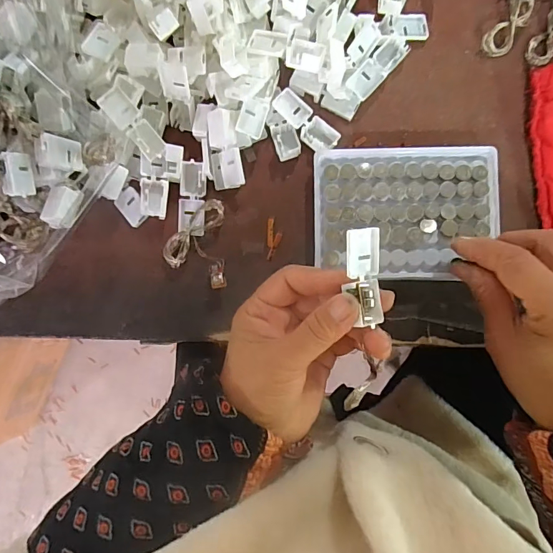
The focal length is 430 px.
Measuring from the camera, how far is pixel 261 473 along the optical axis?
24.9 centimetres

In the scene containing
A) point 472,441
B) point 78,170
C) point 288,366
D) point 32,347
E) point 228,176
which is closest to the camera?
point 288,366

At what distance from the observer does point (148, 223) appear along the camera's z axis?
0.331m

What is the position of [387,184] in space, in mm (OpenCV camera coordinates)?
(81, -67, 310)

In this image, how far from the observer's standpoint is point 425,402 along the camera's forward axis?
1.424ft

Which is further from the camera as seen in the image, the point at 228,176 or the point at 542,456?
the point at 228,176

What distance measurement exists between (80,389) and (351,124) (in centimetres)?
101.0

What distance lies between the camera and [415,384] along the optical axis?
0.447m

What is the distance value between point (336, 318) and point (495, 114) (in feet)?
0.720

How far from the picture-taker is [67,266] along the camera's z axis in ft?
1.091

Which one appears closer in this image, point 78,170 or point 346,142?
point 78,170

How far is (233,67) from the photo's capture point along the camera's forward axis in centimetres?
29.7

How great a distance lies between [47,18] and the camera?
0.995ft

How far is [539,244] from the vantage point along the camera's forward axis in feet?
0.806

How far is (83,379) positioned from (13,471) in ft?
1.011

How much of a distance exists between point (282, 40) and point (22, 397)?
0.951 m

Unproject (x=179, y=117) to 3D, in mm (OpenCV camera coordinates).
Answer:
(-75, -124, 331)

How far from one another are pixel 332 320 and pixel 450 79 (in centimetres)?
22.5

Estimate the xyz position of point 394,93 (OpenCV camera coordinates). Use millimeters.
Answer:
(92, -142, 331)

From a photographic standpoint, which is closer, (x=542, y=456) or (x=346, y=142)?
(x=542, y=456)

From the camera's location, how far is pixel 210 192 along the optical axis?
0.330 meters

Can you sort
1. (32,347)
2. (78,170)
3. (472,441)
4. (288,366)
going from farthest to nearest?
(32,347)
(472,441)
(78,170)
(288,366)

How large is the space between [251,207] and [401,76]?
155 mm
